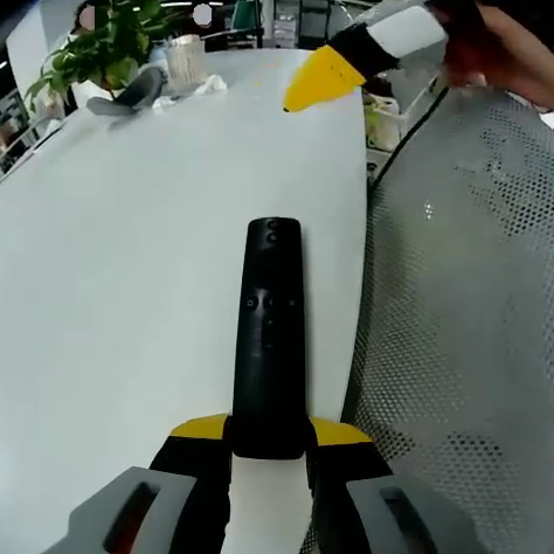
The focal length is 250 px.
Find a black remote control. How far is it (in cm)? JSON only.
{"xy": [269, 424], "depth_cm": 10.2}
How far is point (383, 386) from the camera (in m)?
0.14
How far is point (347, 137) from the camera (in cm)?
25.6
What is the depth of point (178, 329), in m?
0.15
